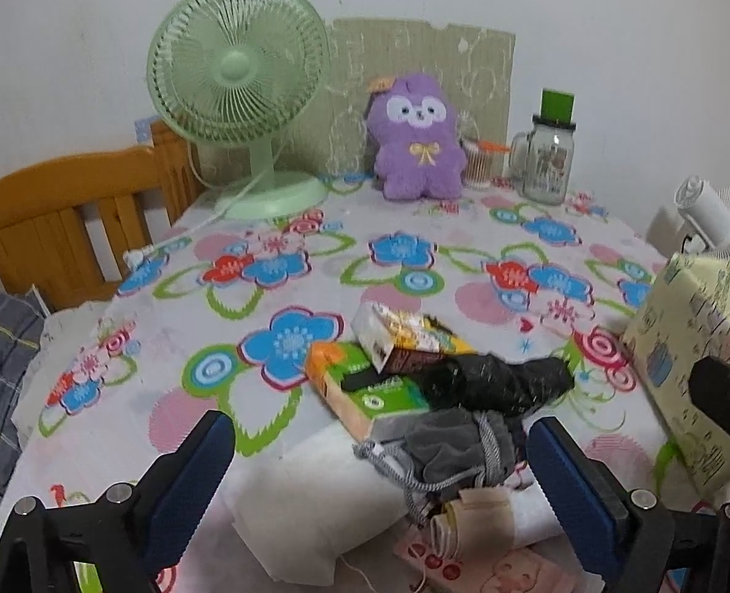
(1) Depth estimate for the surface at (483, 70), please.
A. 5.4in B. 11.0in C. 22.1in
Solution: C
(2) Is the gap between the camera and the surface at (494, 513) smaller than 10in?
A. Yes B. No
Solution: A
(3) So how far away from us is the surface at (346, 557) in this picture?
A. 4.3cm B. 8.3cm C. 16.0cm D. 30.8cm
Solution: C
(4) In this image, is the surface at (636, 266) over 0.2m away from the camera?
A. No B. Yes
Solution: B
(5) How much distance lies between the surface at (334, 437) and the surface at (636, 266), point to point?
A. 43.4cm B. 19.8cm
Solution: A
